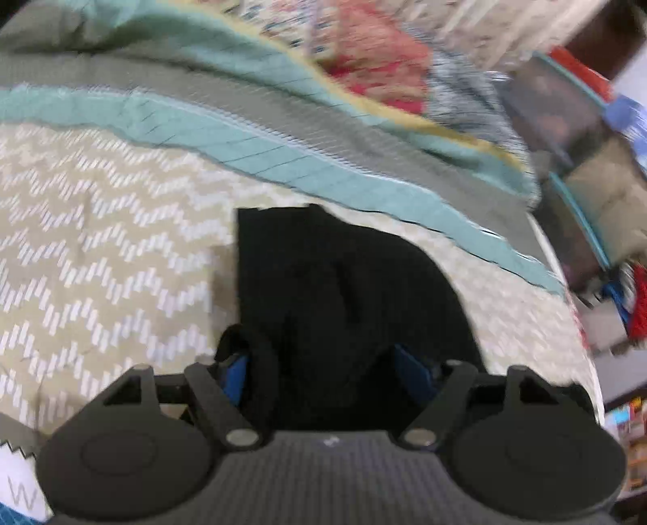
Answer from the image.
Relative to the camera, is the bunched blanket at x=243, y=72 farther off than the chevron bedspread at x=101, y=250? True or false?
True.
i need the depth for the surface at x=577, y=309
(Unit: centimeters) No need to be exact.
Approximately 61 cm.
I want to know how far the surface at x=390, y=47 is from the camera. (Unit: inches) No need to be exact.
Approximately 17 in.
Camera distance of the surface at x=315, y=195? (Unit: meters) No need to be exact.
Approximately 0.31 m.
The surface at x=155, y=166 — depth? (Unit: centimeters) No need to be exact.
Approximately 22 cm.
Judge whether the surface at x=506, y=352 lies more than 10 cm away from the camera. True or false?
True.
